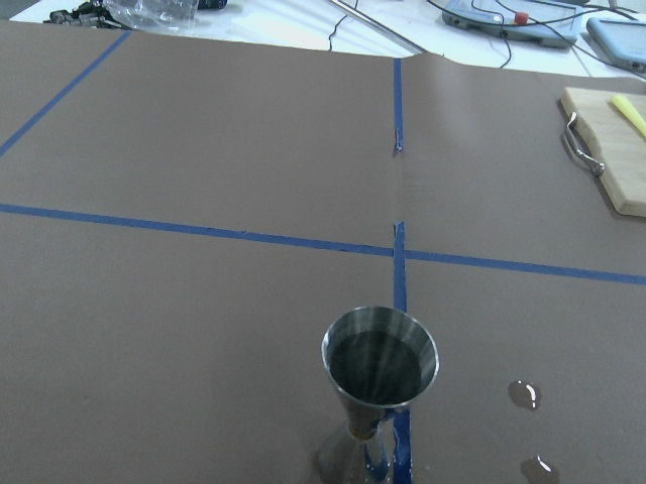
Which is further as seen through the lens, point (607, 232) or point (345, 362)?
point (607, 232)

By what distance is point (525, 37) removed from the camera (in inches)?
40.04

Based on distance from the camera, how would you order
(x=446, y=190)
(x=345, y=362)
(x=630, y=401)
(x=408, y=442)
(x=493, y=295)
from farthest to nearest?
(x=446, y=190)
(x=493, y=295)
(x=630, y=401)
(x=408, y=442)
(x=345, y=362)

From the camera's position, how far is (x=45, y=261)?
1.224 ft

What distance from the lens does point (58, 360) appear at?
31.2 cm

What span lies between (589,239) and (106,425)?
1.356 ft

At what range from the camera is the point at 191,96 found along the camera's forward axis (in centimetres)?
57.3

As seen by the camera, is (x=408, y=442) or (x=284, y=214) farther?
(x=284, y=214)

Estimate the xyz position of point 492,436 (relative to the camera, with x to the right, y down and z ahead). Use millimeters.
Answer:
(104, 118, 289)

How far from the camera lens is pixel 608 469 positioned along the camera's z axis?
277mm

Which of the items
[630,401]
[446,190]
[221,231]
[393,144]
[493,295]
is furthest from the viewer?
[393,144]

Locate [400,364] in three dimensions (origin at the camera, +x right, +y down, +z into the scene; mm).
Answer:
(34, 54, 210)

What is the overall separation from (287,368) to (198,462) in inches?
3.08

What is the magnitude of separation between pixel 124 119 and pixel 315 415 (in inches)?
15.99

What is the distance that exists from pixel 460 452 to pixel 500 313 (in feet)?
0.387

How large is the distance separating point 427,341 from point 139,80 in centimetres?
54.5

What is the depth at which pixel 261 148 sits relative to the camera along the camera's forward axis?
19.67 inches

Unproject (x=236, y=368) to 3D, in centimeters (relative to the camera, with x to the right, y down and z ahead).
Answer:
(-5.8, 8.3, 31.3)

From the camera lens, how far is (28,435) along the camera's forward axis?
0.276 metres

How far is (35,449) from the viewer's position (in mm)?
270

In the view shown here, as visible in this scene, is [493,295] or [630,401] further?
[493,295]

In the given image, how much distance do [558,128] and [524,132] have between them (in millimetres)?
48

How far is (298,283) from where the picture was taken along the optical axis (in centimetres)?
36.9
